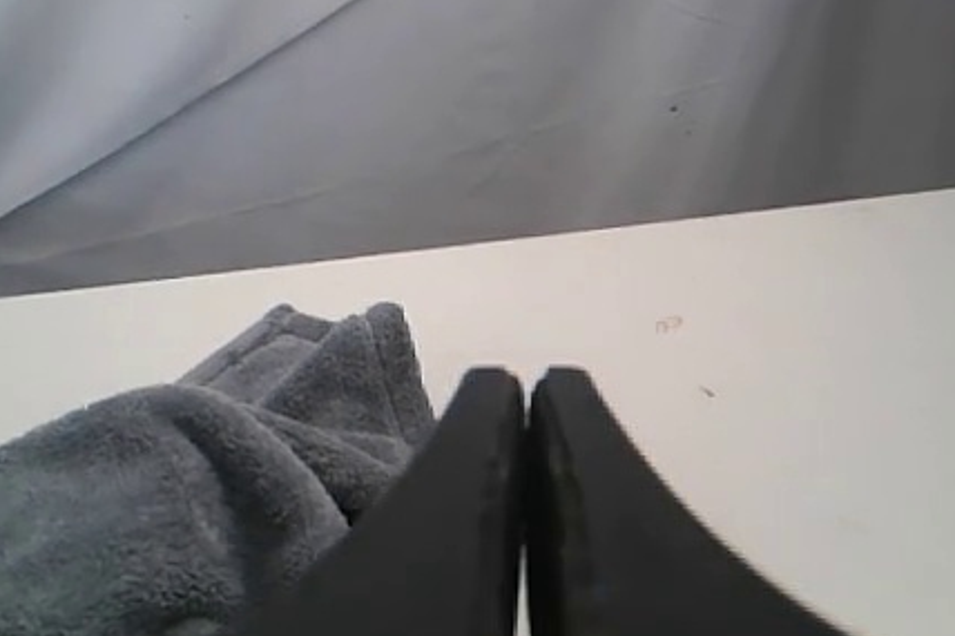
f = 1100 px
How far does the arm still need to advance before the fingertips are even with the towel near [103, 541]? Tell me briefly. 7.4 inches.
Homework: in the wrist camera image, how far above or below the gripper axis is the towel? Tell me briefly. It's 5.9 inches down.
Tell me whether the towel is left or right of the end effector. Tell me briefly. Left!
